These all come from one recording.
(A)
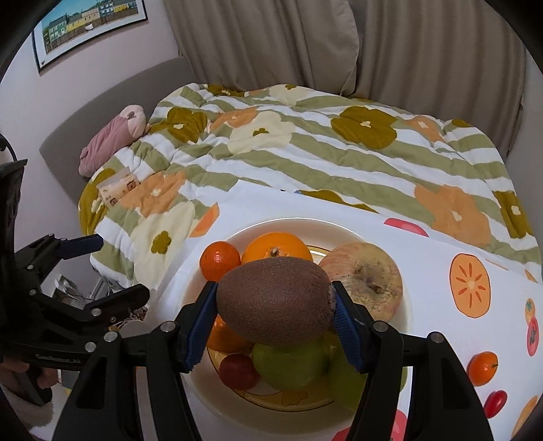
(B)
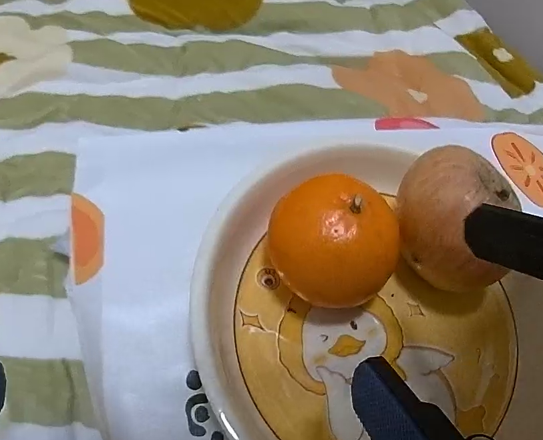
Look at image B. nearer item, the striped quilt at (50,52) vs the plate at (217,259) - The plate.
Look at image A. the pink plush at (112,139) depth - 24.7 inches.
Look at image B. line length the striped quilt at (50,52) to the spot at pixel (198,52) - 9.8 inches.
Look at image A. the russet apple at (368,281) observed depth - 4.9 inches.
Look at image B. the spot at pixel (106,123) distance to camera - 20.8 inches.
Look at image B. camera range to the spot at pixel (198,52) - 25.0 inches.
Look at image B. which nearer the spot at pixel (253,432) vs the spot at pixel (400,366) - The spot at pixel (253,432).
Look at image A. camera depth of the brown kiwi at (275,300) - 3.6 inches.
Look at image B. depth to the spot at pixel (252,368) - 6.7 inches.
